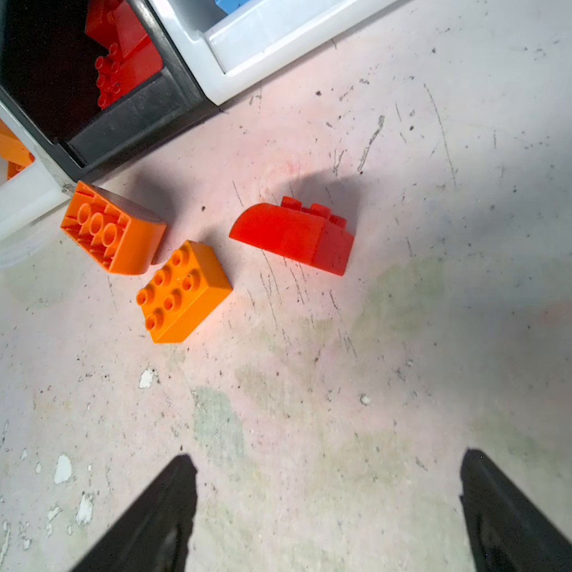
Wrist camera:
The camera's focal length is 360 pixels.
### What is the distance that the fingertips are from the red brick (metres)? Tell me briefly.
The red brick sits 0.09 meters from the gripper's fingertips.

